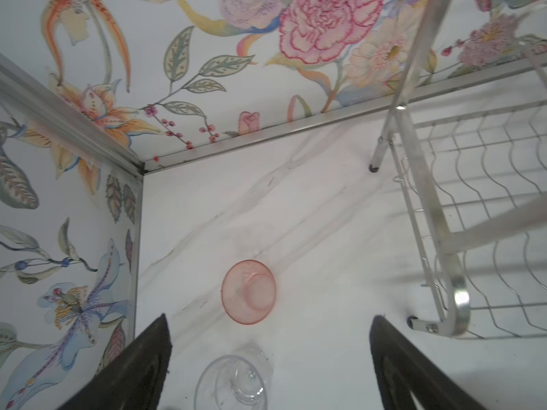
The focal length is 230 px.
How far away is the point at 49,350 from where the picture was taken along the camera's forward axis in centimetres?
31.5

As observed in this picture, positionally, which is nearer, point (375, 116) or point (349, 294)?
point (349, 294)

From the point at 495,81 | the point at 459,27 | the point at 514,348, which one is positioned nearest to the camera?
the point at 514,348

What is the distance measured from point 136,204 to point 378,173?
0.514m

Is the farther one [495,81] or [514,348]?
[495,81]

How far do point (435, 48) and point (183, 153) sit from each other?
1.708 feet

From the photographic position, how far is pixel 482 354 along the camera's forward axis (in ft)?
0.993

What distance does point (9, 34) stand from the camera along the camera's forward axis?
27.0cm

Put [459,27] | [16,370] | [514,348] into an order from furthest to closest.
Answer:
[459,27] > [514,348] > [16,370]

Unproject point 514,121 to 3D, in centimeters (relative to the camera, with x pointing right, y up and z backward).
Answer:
(40.4, 13.2, -39.0)

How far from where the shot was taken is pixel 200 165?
47.3 centimetres

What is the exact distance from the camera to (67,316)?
345mm

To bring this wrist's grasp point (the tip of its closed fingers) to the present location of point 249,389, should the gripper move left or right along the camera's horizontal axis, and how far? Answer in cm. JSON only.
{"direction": "left", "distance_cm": 3.3}

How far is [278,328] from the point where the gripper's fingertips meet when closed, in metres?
0.286

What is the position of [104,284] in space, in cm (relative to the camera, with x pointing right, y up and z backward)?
(-30.5, -13.4, -41.5)

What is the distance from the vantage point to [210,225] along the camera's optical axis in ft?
1.394

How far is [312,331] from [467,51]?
534 mm

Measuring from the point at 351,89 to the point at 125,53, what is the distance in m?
0.385

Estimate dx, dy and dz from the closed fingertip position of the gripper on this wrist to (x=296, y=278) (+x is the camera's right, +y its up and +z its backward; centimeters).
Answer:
(3.8, -6.1, -27.5)

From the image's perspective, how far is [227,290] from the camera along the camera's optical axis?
38.4cm

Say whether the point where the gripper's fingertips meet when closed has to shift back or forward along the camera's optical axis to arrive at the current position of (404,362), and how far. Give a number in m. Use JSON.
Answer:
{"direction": "back", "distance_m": 0.022}

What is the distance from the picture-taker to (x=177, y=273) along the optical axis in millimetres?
407

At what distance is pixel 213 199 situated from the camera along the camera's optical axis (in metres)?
0.441

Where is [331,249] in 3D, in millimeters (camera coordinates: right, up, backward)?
(93, -66, -376)

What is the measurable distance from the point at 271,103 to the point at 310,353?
40.3 centimetres

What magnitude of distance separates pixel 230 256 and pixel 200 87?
275mm
